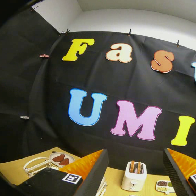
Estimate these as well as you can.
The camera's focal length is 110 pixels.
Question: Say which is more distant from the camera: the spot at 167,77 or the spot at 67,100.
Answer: spot at 67,100

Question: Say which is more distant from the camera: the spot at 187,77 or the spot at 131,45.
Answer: spot at 131,45

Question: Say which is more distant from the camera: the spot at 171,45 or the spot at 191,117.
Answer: spot at 171,45

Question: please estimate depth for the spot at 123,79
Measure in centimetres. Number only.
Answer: 87.8

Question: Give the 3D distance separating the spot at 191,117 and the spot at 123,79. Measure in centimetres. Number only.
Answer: 66.1

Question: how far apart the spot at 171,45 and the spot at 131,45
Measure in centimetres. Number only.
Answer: 39.4

